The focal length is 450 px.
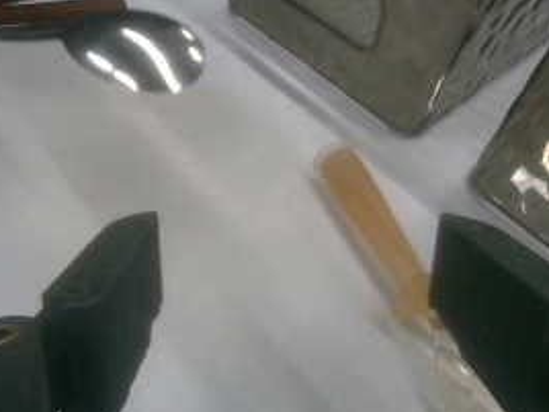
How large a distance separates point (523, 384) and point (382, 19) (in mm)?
162

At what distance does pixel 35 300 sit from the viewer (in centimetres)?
16.2

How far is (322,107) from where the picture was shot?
23.4 cm

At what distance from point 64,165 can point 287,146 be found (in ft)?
0.344

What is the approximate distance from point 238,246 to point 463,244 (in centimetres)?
10.6

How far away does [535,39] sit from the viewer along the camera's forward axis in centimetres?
25.4

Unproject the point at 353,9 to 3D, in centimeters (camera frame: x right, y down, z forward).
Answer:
(3.5, -8.9, 20.4)

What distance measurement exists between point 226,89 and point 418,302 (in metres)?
0.146

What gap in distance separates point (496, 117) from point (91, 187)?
207mm

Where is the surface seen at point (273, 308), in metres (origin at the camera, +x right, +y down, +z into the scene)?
(-0.001, 0.039, 0.168)

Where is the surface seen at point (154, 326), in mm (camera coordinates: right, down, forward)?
(-44, 44, 160)

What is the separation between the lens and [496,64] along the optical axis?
0.236 metres

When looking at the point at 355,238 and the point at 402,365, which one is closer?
the point at 402,365

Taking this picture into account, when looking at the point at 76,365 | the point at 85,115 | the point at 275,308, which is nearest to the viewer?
the point at 76,365

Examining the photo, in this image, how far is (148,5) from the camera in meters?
0.279

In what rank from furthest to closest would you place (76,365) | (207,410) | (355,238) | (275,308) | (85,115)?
(85,115)
(355,238)
(275,308)
(207,410)
(76,365)

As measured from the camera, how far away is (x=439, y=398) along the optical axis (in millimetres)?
154

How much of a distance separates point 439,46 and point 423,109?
0.034 meters

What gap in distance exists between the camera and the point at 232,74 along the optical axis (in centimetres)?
24.5

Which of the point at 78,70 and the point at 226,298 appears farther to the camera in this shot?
the point at 78,70

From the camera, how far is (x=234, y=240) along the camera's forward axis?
0.184 meters

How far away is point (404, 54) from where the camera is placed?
0.640 feet
